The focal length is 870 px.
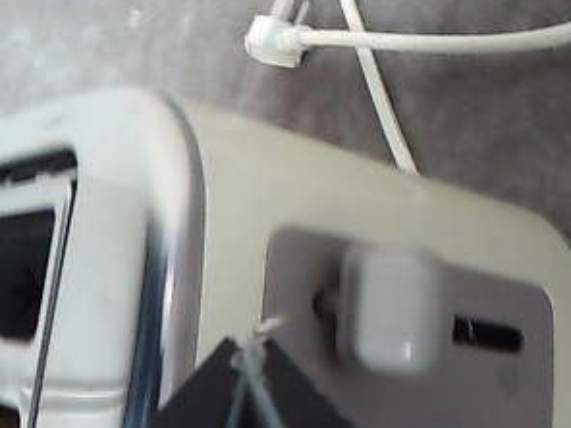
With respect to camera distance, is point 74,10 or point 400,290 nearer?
point 400,290

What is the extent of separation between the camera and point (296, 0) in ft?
1.61

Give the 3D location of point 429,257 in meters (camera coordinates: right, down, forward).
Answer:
(0.033, 0.010, 0.198)

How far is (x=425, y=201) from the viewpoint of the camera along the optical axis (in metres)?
0.26

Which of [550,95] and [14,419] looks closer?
[14,419]

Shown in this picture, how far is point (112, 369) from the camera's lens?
19.3cm

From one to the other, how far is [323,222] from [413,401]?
0.05 meters

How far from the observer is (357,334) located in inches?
7.79

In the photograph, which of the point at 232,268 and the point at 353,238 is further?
the point at 353,238

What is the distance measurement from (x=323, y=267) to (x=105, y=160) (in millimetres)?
60

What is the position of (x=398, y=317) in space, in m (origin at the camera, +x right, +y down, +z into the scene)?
(0.024, 0.022, 0.189)

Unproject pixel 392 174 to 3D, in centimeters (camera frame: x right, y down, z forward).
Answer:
(3.3, -1.2, 26.5)

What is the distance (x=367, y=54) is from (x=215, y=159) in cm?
23.7

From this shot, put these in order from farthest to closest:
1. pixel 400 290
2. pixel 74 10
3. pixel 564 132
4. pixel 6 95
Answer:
1. pixel 6 95
2. pixel 74 10
3. pixel 564 132
4. pixel 400 290

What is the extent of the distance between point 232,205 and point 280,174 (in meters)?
0.02

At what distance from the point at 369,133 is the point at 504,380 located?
194mm

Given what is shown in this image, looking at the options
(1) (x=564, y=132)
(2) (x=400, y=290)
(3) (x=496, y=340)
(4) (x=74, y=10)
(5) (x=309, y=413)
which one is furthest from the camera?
(4) (x=74, y=10)

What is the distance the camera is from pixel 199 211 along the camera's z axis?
196 mm

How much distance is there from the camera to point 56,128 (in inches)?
9.51

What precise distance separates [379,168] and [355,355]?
7.8 centimetres

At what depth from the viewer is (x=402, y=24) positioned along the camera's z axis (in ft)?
1.37

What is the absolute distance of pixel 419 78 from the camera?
1.306 ft

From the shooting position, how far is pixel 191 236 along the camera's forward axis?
0.634ft
